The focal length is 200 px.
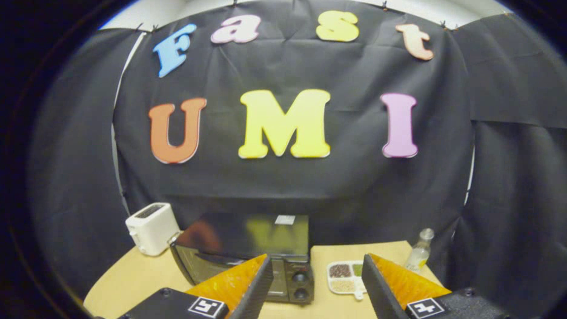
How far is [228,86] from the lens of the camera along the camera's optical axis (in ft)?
2.472

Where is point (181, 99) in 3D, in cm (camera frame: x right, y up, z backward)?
(-48.3, 32.8, -76.8)

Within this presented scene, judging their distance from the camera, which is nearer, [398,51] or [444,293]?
[444,293]

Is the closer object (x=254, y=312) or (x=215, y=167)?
(x=254, y=312)

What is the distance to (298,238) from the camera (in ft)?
1.362

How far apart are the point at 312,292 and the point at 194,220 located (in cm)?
64.9

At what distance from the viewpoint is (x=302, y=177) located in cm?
74.2

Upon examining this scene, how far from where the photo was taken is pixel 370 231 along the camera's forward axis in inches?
28.21

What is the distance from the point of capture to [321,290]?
1.345 ft

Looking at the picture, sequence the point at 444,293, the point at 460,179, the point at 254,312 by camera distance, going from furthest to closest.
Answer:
the point at 460,179 → the point at 254,312 → the point at 444,293

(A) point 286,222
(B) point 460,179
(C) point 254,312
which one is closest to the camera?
(C) point 254,312

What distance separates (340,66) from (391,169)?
1.765 feet

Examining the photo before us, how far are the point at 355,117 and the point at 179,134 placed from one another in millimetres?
747

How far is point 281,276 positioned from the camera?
0.344m

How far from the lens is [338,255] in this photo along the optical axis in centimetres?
57.7

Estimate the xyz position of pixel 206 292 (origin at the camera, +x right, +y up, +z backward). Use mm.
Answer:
(-50, -82, -79)

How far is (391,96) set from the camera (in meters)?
0.663

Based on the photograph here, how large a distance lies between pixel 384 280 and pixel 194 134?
0.847 metres

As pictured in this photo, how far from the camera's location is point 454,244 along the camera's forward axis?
589 millimetres

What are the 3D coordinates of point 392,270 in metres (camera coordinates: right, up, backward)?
(0.068, -0.081, -0.091)

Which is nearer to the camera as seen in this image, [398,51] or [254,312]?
[254,312]

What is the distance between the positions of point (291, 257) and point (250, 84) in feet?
2.374

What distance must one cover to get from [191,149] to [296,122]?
0.459 meters
